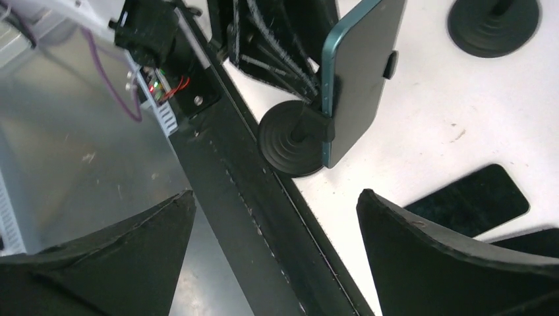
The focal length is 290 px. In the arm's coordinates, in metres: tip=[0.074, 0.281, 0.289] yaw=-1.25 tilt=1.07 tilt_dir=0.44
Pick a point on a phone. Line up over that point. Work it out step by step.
Phone: pixel (358, 49)
Going straight down, the gripper lands at: (321, 205)
Offset right in the image ≈ 0.045 m
Offset up in the image ≈ 0.079 m
Image right, in the arm's axes = (cos(yaw), sin(yaw)) = (cos(-1.25), sin(-1.25)) = (0.315, -0.949)
Image up, in the arm's axes = (-sin(yaw), cos(yaw)) = (0.949, 0.315)
Move = offset right * image right + offset up * image up = 0.045 * (0.315, -0.949) + 0.079 * (0.949, 0.315) = (0.089, -0.018) m
Target = tip + move = (0.074, 0.281) + (0.089, -0.018) = (0.163, 0.263) m
Distance to move = sqrt(0.089^2 + (-0.018)^2) = 0.091 m
Lined up already (within 0.02 m)? 0.091 >= 0.02, so no
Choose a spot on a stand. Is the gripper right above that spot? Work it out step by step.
Stand: pixel (492, 26)
Going straight down, the gripper lands at: (321, 205)
Offset right in the image ≈ 0.241 m
Offset up in the image ≈ 0.240 m
Image right, in the arm's axes = (cos(yaw), sin(yaw)) = (cos(-1.25), sin(-1.25)) = (0.315, -0.949)
Image up, in the arm's axes = (-sin(yaw), cos(yaw)) = (0.949, 0.315)
Move = offset right * image right + offset up * image up = 0.241 * (0.315, -0.949) + 0.240 * (0.949, 0.315) = (0.304, -0.153) m
Target = tip + move = (0.074, 0.281) + (0.304, -0.153) = (0.378, 0.128) m
Distance to move = sqrt(0.304^2 + (-0.153)^2) = 0.340 m
Lined up (within 0.02 m)? 0.340 >= 0.02, so no
